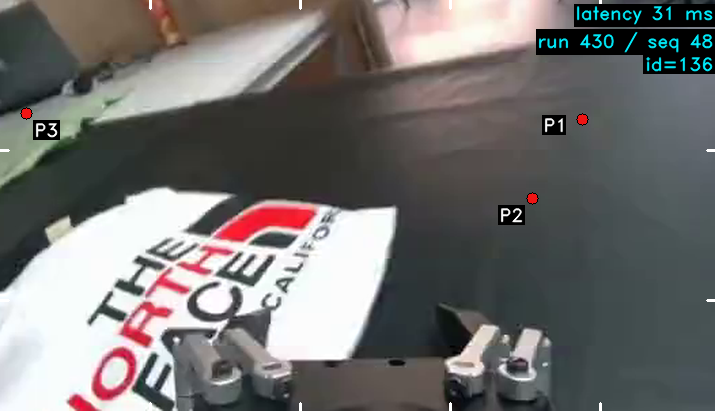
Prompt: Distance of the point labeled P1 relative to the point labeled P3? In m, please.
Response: Roughly 1.459m.

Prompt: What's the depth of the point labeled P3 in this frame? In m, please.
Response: Estimated at 1.232m.

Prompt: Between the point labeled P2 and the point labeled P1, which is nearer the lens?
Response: It's the point labeled P2.

